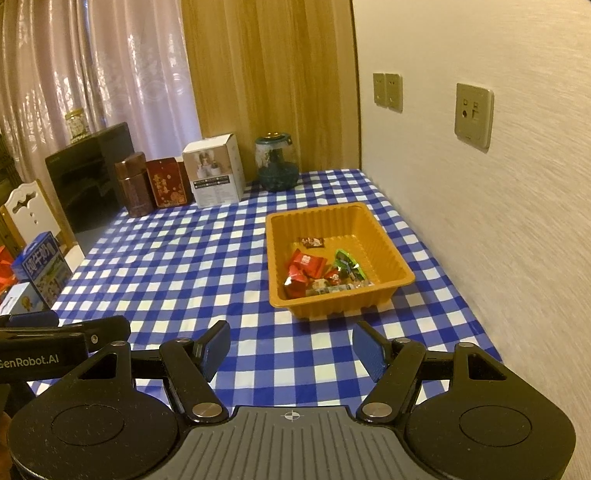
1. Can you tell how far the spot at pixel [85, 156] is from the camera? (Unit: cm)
87.4 centimetres
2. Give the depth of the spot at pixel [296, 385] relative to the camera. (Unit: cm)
34.5 centimetres
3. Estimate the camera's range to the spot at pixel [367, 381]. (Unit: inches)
13.2 inches
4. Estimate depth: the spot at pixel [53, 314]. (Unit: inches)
7.5 inches
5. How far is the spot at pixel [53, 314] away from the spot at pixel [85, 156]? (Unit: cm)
98.6 centimetres
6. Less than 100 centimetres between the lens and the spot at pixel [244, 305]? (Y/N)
Y
